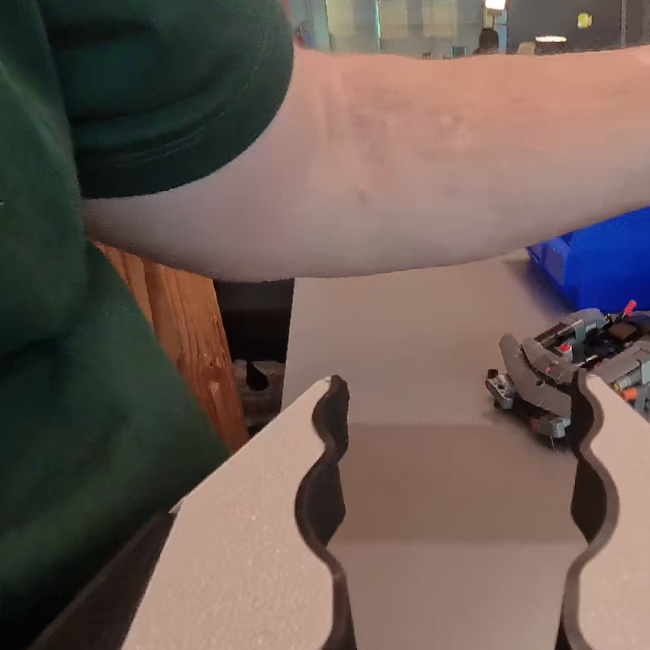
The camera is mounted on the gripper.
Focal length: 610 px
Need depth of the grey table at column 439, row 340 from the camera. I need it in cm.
It's roughly 47.5 cm from the lens.

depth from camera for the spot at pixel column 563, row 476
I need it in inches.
Close to 11.3 in.

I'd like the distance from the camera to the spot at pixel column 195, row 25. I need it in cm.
Approximately 24.5 cm.

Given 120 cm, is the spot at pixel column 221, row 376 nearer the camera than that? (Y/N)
Y

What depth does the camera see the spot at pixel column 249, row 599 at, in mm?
I'd estimate 75 mm.

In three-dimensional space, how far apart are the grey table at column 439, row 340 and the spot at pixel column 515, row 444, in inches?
About 6.4 in, straight-line.

